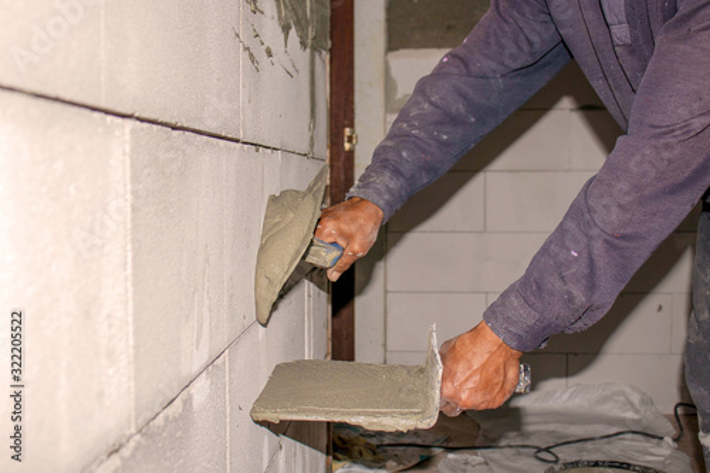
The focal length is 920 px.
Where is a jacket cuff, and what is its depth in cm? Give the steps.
Location: (379, 192)
Endpoints: (357, 183), (401, 200)
Size in pixels = √((401 - 357)² + (200 - 183)²) = 47 px
Actual size ≈ 8.5 cm
Depth = focal length × actual size / size in pixels = 920 × 8.5 / 47 = 166.4 cm
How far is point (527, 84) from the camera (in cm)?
179.9
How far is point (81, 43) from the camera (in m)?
0.975
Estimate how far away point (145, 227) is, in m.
1.078
